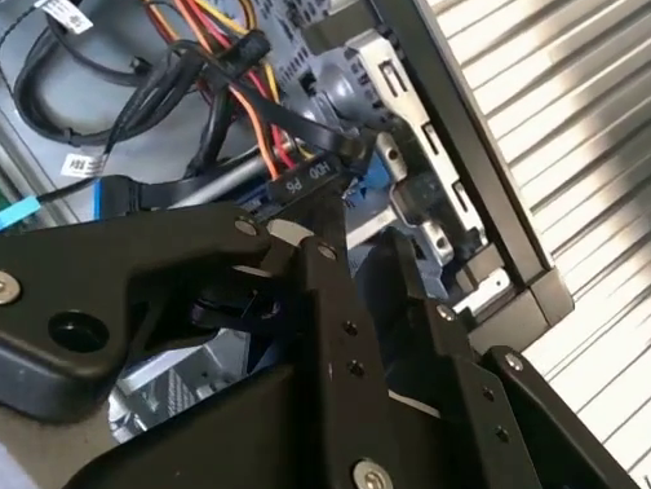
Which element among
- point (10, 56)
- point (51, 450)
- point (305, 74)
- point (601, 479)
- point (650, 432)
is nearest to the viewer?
point (51, 450)

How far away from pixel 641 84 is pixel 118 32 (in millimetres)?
396

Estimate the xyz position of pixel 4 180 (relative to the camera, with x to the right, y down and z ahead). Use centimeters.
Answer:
(-17.3, -3.4, 27.7)

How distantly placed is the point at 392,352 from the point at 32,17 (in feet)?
0.920

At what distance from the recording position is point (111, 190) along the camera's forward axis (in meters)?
0.242

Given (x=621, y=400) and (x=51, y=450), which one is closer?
(x=51, y=450)

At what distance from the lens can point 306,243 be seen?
11.4 centimetres

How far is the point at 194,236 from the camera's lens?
0.319 ft

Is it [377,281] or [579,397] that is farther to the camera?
[579,397]

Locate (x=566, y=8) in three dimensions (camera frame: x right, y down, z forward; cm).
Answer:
(18.5, -18.1, 38.9)

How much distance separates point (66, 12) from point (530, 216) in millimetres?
244

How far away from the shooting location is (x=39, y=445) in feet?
0.201

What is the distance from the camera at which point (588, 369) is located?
408mm

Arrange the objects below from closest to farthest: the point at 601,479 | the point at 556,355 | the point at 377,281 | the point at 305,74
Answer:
the point at 601,479 → the point at 377,281 → the point at 305,74 → the point at 556,355

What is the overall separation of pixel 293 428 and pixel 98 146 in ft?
0.868

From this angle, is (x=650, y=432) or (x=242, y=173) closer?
(x=242, y=173)

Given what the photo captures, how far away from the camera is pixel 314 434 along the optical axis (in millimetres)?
70

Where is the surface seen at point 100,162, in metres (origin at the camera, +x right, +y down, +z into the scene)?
(-0.113, -0.041, 0.258)

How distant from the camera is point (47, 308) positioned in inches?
2.63

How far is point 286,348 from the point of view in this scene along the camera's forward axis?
0.096 m

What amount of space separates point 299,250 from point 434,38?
0.096 meters

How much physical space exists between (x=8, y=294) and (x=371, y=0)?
5.55 inches

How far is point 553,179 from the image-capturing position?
391 mm
